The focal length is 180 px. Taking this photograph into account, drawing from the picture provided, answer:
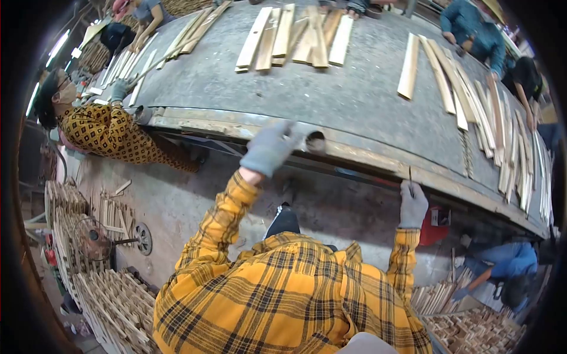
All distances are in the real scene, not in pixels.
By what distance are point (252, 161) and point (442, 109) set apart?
689 millimetres

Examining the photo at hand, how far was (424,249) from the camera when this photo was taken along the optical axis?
1.081 metres

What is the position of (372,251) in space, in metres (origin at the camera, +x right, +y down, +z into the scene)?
(0.605, 0.476, 1.152)

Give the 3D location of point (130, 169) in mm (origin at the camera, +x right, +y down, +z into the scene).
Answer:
(-1985, -194, 1635)

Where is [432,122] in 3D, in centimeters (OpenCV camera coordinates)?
(48.8, -21.3, 44.7)

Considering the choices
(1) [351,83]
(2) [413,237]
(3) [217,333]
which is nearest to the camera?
(3) [217,333]

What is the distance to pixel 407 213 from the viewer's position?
34.8 cm

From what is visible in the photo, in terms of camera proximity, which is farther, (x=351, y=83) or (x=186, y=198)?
(x=186, y=198)

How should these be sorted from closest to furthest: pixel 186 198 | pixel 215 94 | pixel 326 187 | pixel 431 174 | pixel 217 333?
1. pixel 217 333
2. pixel 431 174
3. pixel 215 94
4. pixel 326 187
5. pixel 186 198

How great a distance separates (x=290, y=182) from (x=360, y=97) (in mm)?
925

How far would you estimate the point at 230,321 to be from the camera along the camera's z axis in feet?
0.436

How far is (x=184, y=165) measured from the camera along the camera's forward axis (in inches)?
46.96

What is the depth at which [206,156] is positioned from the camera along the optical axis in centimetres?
142.9

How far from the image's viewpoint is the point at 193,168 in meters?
1.319

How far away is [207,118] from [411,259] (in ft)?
2.437

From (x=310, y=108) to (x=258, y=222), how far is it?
1049mm

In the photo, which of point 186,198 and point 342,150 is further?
point 186,198

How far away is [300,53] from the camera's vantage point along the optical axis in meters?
0.536

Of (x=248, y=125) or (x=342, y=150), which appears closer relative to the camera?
(x=342, y=150)

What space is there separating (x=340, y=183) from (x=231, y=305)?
1.240m

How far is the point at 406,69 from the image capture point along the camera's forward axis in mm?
468

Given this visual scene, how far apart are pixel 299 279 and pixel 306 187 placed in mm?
1161

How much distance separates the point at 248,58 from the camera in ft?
1.819
